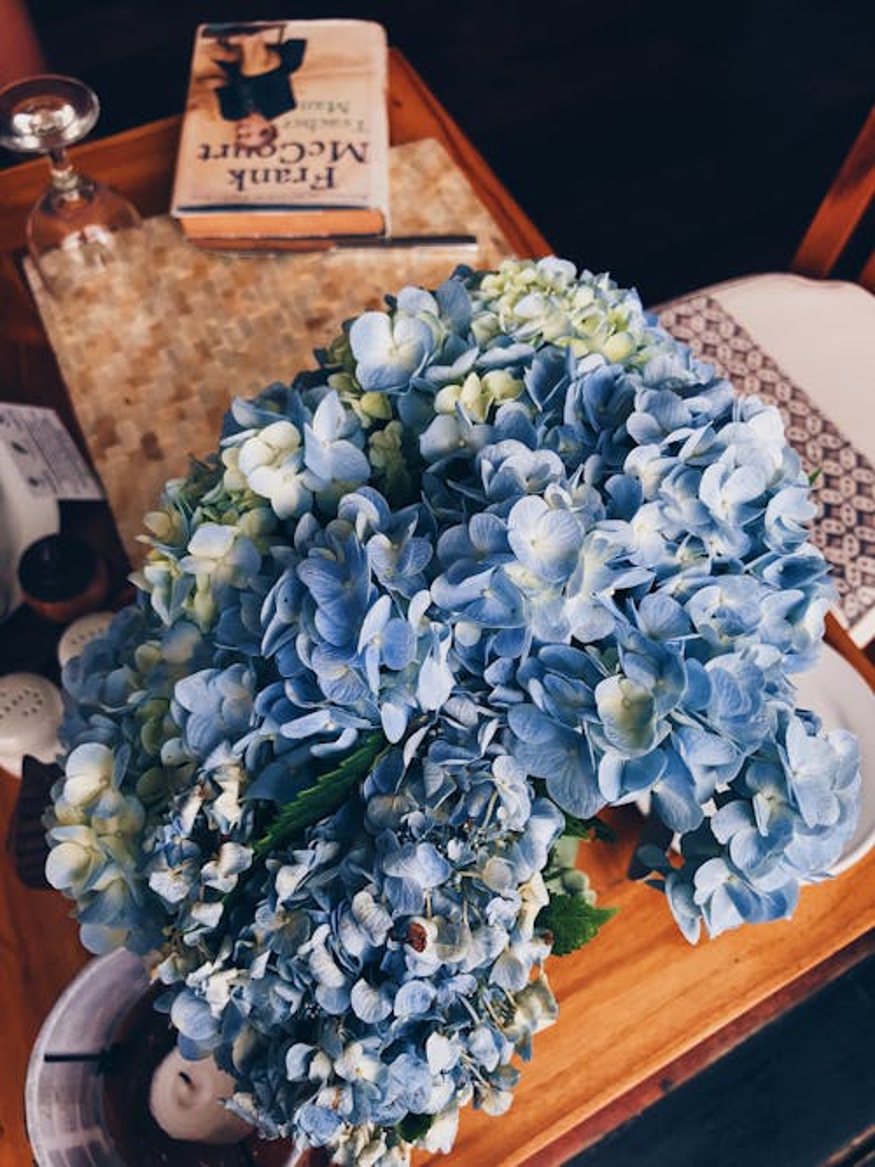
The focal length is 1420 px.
[request] the book broader than 8 cm
Answer yes or no.
[reply] yes
[request] How wide is the bottle, for grasping purposes? Tell me briefly.
[reply] It measures about 5 cm.
[request] depth from camera for the book
Tell me briefly.
[reply] 103 cm or so.
